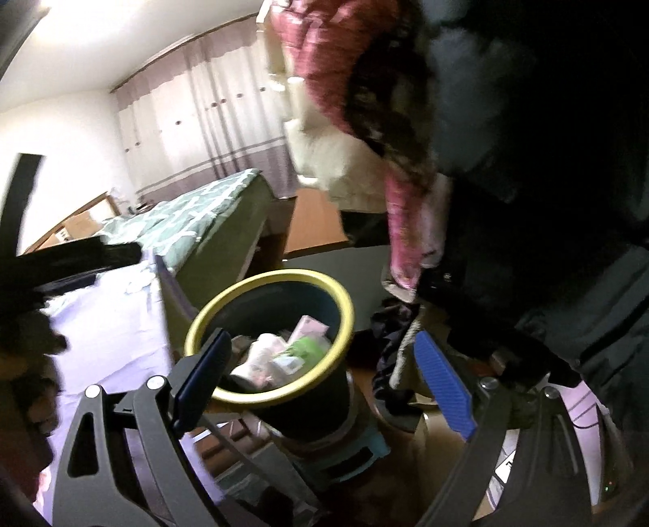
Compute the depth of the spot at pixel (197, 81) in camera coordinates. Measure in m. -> 2.226 m
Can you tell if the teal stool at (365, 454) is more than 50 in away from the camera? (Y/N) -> N
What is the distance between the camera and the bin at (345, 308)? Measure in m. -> 0.306 m
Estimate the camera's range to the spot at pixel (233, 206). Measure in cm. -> 150.4 cm
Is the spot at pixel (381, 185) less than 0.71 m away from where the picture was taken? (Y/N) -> Y
